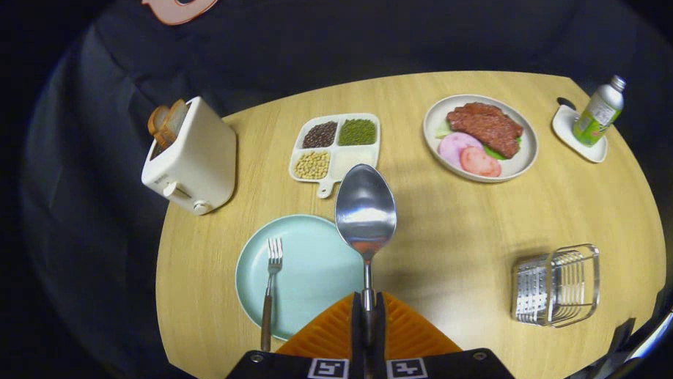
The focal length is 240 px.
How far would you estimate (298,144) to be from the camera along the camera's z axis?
44.7cm

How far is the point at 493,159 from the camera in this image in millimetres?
308

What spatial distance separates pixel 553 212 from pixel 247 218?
51.2 centimetres

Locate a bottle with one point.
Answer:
[599,111]

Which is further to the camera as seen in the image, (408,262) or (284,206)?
(284,206)

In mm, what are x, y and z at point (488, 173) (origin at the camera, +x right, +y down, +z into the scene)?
(223, -30, 304)

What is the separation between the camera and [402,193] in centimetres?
34.9

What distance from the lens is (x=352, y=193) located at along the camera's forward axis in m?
0.163

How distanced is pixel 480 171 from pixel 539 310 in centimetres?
24.0

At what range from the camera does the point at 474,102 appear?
36.6 cm

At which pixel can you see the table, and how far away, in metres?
[450, 224], 0.302 metres

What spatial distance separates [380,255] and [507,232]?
0.186 meters

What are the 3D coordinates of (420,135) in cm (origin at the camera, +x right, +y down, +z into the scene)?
(14.6, -11.0, 39.7)

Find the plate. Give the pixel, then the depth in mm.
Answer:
(311, 268), 323 mm

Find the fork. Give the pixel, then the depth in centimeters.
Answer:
(271,284), 31.5 centimeters

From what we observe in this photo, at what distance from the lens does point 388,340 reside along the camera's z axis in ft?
0.265

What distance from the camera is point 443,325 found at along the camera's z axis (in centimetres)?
23.8

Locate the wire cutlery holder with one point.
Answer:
(557,284)

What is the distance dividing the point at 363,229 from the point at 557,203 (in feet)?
1.104

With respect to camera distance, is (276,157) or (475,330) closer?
(475,330)

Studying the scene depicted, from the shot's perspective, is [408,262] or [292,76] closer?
[408,262]

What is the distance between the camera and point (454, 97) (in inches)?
14.84

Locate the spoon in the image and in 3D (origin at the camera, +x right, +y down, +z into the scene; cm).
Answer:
(366, 211), at (1.9, 1.7, 15.6)
